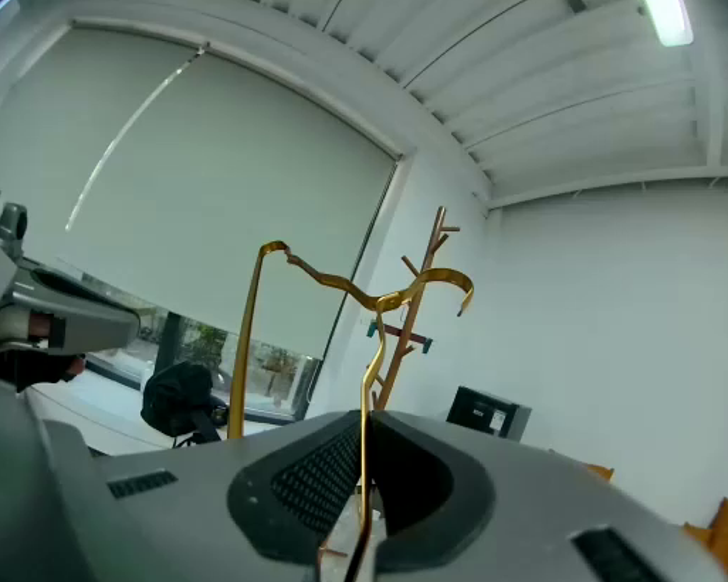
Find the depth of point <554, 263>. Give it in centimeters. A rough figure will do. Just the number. 130
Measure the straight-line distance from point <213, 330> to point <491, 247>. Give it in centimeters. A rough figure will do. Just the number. 233
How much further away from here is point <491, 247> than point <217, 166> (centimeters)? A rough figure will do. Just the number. 80
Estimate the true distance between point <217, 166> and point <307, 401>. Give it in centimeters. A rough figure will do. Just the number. 157
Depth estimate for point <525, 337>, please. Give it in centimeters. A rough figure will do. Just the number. 130
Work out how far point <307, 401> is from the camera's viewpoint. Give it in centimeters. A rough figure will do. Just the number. 131
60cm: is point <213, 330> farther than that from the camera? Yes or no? Yes.
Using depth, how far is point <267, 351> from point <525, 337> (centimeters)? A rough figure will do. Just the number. 185
